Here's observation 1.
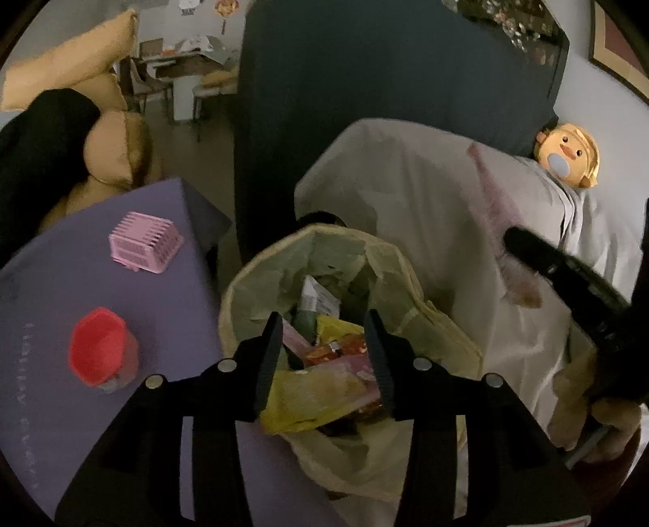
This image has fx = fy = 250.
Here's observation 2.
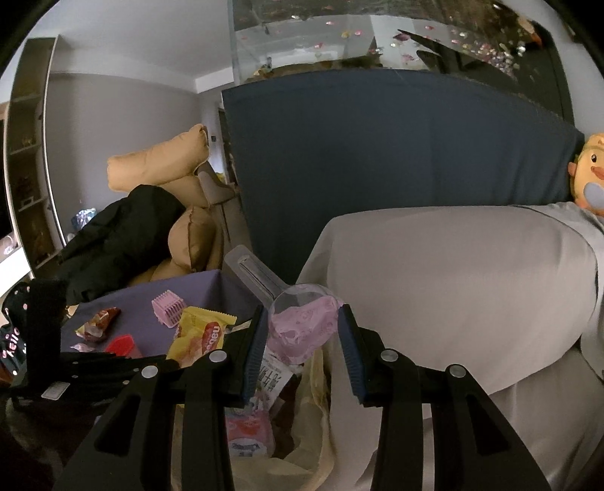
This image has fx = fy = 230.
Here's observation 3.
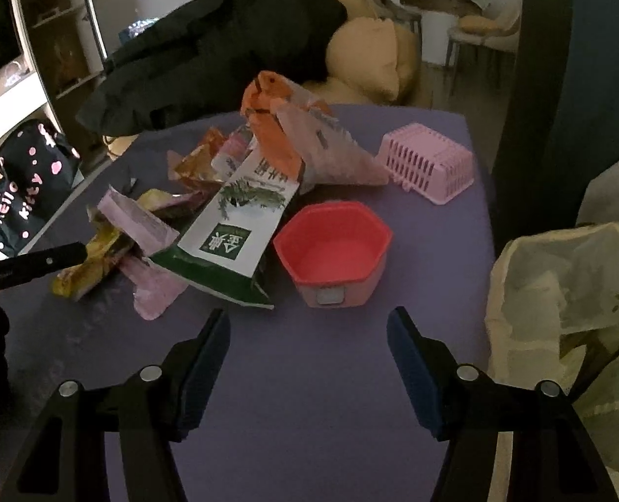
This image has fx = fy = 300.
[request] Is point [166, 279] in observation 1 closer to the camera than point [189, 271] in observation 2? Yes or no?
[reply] Yes
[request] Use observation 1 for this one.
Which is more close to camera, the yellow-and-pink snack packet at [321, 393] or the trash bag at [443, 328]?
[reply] The yellow-and-pink snack packet
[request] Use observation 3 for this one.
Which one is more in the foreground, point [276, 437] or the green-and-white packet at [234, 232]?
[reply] Point [276, 437]
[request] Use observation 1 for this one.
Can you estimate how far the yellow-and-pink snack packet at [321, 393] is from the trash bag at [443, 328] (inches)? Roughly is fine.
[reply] 6 inches
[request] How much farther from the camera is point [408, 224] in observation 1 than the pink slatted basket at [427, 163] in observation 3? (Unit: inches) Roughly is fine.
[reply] 2 inches
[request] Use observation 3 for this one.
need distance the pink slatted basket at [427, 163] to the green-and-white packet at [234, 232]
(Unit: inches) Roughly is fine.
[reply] 6 inches
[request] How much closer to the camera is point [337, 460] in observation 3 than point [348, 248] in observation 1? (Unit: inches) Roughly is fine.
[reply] 7 inches
